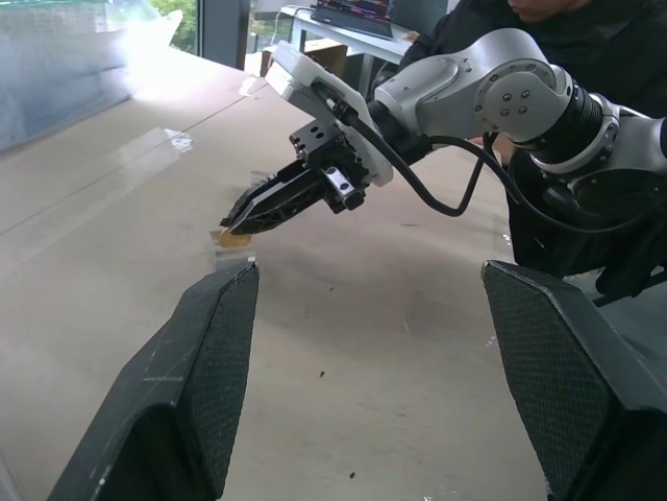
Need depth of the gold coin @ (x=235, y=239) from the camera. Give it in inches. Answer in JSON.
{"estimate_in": 11.9}
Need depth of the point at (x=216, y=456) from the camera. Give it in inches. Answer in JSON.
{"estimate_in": 2.7}
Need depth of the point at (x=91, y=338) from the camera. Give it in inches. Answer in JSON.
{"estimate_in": 9.5}
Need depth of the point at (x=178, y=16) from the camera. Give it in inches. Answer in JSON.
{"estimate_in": 19.5}
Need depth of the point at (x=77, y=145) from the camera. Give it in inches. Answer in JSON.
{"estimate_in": 15.9}
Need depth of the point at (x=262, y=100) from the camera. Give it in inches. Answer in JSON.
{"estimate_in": 22.8}
